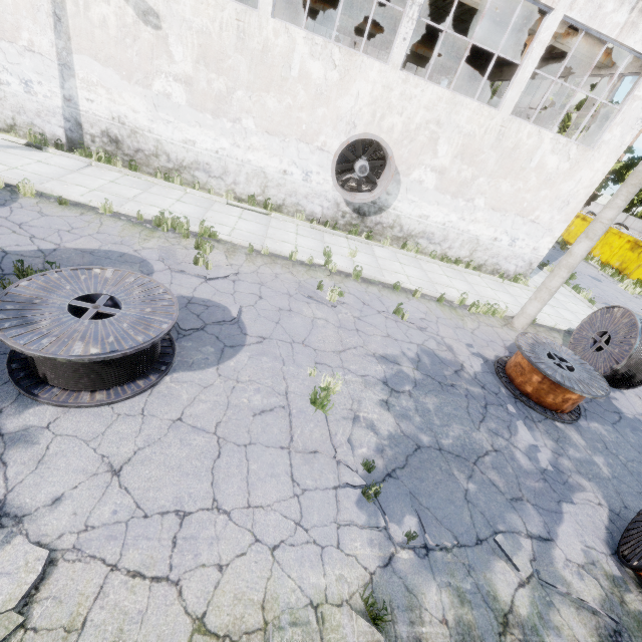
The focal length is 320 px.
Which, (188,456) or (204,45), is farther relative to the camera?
(204,45)

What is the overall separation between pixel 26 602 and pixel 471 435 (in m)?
6.12

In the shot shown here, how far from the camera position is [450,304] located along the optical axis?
10375mm

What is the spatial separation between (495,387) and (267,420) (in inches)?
213

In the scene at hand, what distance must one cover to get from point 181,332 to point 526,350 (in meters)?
7.34

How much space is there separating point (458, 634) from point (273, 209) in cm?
1227

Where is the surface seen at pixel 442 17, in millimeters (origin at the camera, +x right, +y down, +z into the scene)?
(7528, -18744, 19828)

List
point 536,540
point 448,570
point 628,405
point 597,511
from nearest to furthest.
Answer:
point 448,570, point 536,540, point 597,511, point 628,405

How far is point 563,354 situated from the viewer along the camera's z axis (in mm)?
7758

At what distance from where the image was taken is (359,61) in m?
9.91

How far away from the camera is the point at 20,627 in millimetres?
2584

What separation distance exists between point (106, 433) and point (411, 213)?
12119mm

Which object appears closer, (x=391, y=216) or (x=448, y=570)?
(x=448, y=570)

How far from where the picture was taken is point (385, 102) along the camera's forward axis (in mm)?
10539

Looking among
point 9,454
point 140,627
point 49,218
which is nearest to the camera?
point 140,627

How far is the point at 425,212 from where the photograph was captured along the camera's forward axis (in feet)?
41.6

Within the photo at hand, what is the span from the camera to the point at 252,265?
850 centimetres

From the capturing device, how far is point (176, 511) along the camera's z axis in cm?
354

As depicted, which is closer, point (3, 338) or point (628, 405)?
point (3, 338)

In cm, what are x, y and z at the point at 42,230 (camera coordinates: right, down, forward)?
(-603, -197, 696)

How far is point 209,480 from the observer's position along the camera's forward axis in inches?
153

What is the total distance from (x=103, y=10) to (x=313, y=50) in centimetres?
596

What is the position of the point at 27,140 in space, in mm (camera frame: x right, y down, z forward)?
(-9769, -5995, 10688)
